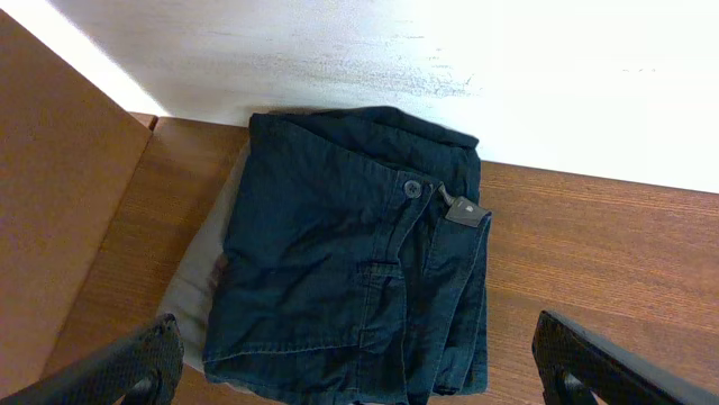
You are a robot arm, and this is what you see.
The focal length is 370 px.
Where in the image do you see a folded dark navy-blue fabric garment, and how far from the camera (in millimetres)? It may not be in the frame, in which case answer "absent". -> 349,270, 339 millimetres
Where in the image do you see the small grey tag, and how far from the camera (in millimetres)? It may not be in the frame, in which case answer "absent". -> 461,212, 334 millimetres
